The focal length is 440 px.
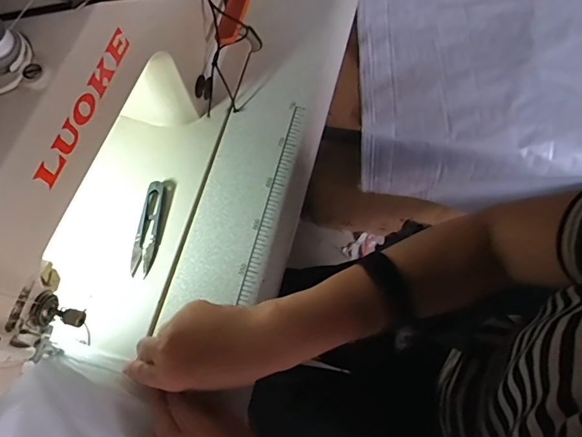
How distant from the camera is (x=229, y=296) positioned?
45.4 cm

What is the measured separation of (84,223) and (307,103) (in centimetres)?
28.9

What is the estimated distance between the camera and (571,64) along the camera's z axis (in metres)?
0.786

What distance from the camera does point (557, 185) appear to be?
805mm

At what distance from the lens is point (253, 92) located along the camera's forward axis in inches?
20.92

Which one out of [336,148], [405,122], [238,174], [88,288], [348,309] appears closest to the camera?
[348,309]

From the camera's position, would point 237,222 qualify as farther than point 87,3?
Yes

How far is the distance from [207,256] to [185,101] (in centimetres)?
17.2

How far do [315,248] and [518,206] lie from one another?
896 mm

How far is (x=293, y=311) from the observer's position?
374 millimetres

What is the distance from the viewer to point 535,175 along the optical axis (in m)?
0.790

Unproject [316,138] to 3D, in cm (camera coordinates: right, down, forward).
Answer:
(3.1, -9.7, 53.5)

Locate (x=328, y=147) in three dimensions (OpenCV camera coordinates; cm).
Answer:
(7.1, -13.7, 84.6)

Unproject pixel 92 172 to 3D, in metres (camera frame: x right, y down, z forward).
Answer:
(-0.223, -0.052, 0.497)

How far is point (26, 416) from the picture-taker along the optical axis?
15.28 inches

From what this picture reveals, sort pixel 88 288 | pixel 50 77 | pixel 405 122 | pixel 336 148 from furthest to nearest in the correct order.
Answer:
pixel 336 148, pixel 405 122, pixel 88 288, pixel 50 77

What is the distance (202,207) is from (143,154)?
0.315 feet

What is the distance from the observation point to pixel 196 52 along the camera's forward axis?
473 millimetres

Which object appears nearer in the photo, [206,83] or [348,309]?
[348,309]

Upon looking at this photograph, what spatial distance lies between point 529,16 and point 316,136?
0.588 meters

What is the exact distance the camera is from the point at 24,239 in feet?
0.959

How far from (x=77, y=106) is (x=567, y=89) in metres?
0.814
